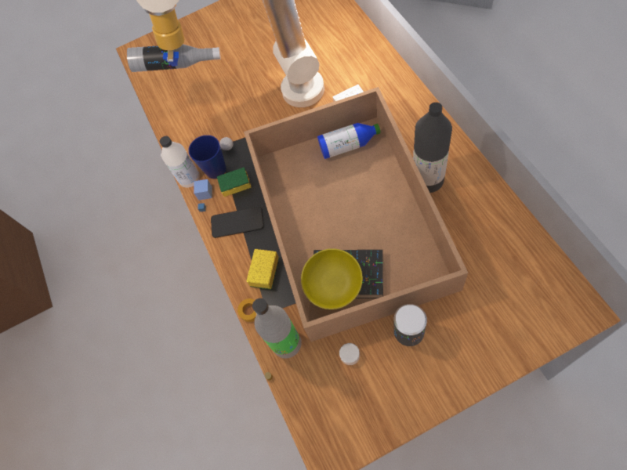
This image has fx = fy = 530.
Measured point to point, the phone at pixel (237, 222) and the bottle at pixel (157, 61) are 47cm apart.
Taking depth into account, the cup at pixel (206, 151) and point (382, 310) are 71cm apart.
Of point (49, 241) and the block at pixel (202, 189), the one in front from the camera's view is the block at pixel (202, 189).
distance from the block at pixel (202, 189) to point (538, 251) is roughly 92cm
